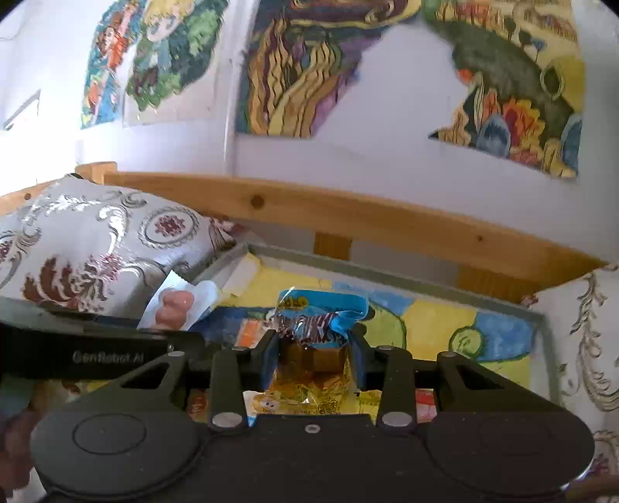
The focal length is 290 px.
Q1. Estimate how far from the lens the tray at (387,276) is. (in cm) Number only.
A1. 29.2

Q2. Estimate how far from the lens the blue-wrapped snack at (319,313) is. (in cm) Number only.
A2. 14.3

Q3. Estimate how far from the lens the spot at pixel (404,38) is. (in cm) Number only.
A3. 29.1

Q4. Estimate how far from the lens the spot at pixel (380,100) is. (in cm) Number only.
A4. 33.9

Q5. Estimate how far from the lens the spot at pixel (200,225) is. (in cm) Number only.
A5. 35.6

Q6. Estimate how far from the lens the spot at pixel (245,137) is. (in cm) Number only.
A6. 41.4

